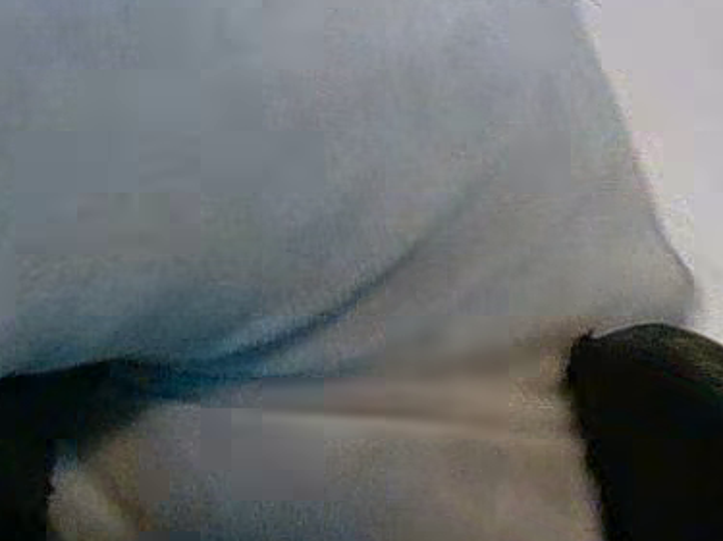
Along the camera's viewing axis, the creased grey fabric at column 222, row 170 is 8 centimeters out.
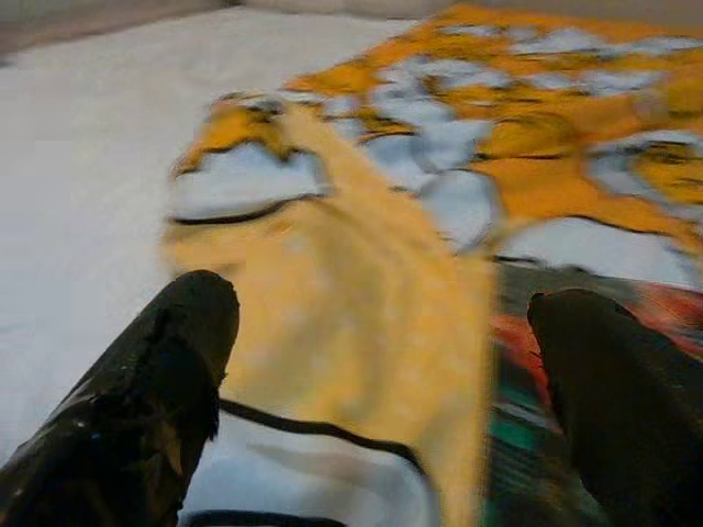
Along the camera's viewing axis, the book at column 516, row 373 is 22 centimeters out.
